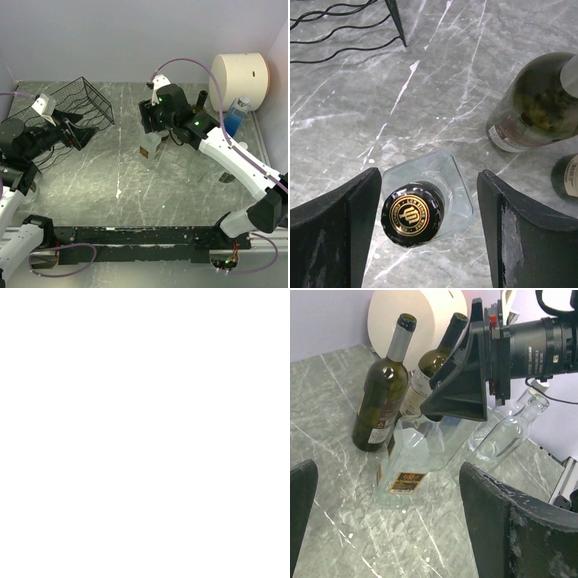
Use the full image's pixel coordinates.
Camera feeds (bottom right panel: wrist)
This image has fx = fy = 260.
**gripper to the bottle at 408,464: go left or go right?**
Right.

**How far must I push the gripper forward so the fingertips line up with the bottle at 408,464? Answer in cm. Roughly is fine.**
13 centimetres.

